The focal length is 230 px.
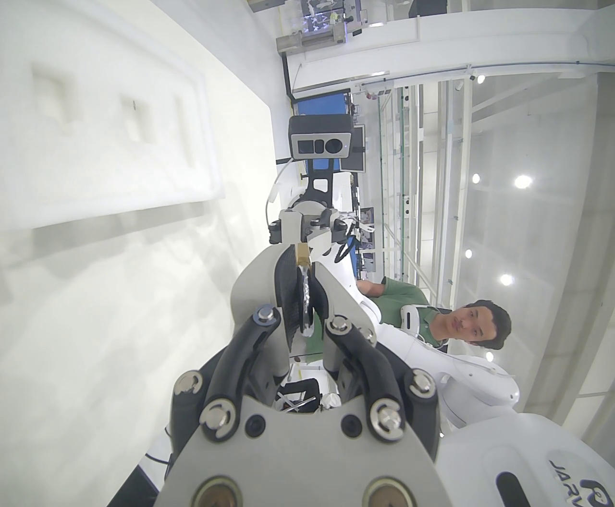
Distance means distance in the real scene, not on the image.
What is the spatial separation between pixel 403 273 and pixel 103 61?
5672mm

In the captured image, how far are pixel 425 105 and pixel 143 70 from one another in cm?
514.6

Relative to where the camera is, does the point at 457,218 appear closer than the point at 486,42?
No

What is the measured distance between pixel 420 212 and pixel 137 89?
5239 mm

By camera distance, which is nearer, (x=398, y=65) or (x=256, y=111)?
(x=256, y=111)

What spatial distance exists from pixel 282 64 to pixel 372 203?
3.001 meters

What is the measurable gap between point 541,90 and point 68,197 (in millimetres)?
4466

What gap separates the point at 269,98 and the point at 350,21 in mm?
1518

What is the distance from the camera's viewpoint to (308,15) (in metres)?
2.721

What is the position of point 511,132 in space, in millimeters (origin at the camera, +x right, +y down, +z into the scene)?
(2957, -1866, 3023)

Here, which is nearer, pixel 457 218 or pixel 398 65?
pixel 398 65

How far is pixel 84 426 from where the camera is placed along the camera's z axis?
0.214 m

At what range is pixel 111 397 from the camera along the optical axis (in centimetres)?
24.7

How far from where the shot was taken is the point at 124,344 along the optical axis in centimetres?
26.8

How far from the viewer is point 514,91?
2.838m

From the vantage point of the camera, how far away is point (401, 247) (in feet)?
16.845

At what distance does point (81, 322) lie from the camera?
22.3cm

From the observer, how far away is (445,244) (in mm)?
4370

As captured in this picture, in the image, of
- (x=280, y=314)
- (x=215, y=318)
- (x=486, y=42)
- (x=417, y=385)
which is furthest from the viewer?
(x=486, y=42)

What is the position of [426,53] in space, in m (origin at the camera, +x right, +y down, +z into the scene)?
(1.485, -2.541, 2.574)

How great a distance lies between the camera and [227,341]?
493mm

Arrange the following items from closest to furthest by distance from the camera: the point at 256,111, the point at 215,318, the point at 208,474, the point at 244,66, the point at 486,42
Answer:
the point at 208,474 → the point at 215,318 → the point at 256,111 → the point at 244,66 → the point at 486,42

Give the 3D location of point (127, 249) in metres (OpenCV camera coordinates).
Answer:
(-0.218, -0.017, 0.277)
